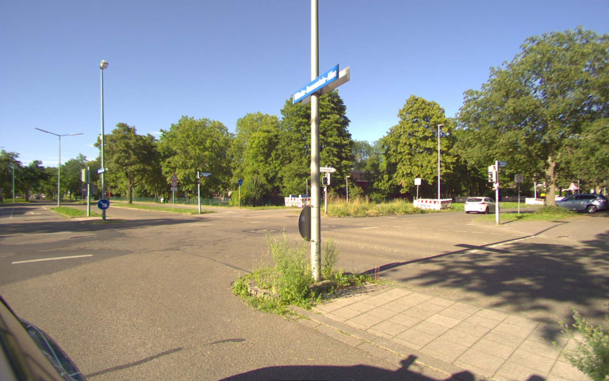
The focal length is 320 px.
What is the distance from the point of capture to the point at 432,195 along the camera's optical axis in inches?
2240

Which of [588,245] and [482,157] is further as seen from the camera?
[482,157]

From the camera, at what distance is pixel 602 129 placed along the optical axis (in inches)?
614

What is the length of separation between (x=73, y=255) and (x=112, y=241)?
2914 mm

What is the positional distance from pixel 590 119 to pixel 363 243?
796 inches

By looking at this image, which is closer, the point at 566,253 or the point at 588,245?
the point at 566,253

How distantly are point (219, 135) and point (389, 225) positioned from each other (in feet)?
190

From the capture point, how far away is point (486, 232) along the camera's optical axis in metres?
14.0

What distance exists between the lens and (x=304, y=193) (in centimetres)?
3897

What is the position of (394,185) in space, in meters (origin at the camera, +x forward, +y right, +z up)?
(50.63, 15.18, 0.61)

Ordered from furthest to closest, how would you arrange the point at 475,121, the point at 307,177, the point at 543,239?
the point at 307,177, the point at 475,121, the point at 543,239

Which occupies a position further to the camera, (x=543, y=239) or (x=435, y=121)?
(x=435, y=121)

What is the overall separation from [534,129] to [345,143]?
85.1ft

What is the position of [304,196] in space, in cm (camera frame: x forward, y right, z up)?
(3877, 56, -82)

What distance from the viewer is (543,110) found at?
18976mm

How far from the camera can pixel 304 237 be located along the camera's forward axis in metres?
11.5

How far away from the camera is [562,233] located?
13.0 meters

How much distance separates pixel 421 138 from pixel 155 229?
157 ft

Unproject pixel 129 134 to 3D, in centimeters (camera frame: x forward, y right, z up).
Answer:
(4748, -2550, 800)

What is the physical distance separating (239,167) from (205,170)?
22423mm

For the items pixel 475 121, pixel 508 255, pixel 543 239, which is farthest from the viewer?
pixel 475 121

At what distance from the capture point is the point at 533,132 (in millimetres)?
19152

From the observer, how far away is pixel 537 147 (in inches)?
765
